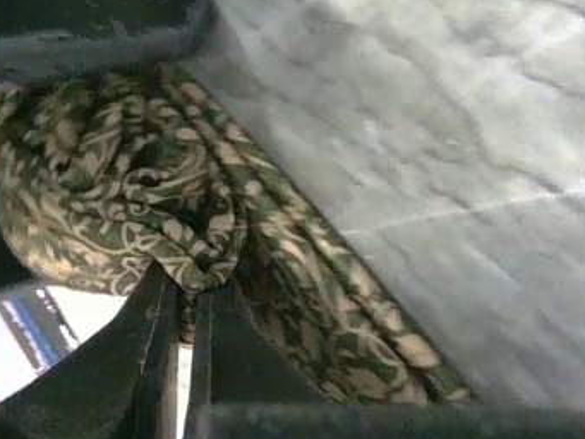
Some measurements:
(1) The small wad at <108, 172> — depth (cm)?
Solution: 13.2 centimetres
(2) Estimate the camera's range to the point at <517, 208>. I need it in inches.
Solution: 3.7 inches
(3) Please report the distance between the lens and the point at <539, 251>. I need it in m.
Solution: 0.095 metres
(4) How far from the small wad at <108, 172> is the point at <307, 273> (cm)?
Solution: 4.0 centimetres
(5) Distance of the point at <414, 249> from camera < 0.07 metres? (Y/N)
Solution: N
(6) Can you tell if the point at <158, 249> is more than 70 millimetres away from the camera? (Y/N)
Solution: Y
